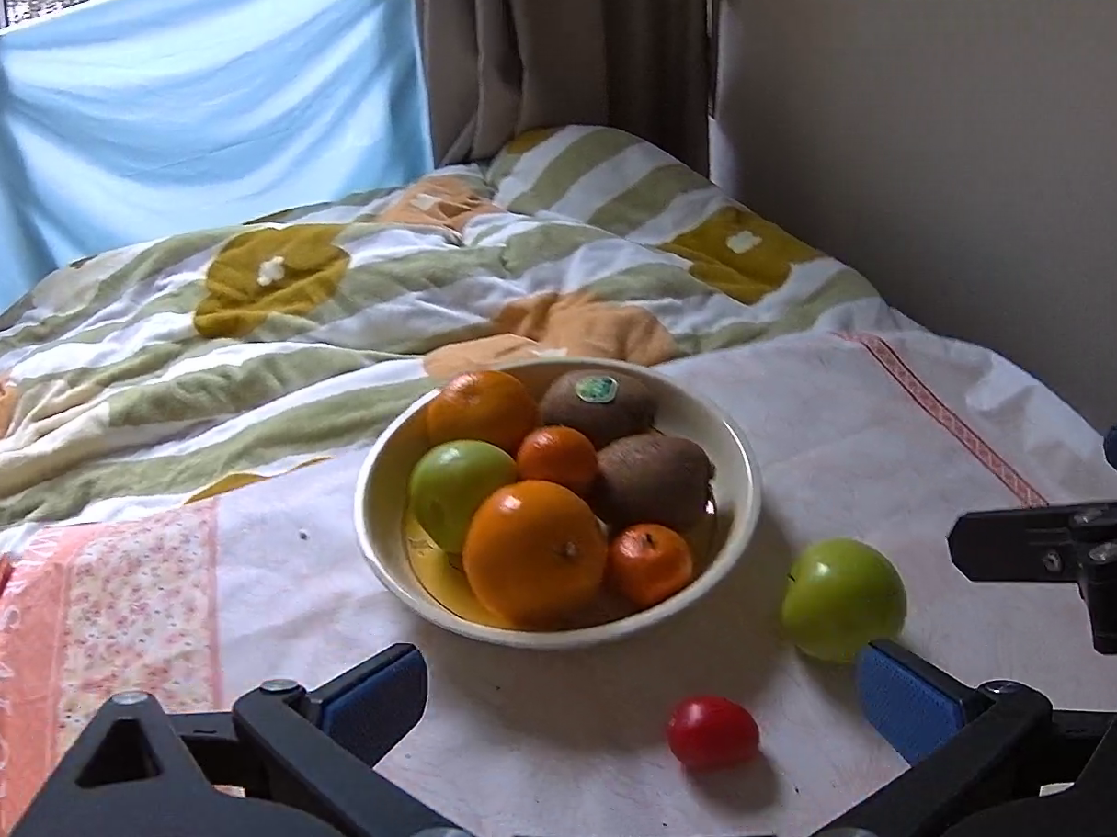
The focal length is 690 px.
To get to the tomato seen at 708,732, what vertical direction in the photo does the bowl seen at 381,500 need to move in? down
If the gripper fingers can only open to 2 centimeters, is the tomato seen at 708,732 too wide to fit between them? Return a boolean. true
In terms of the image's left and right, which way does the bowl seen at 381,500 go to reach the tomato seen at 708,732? right
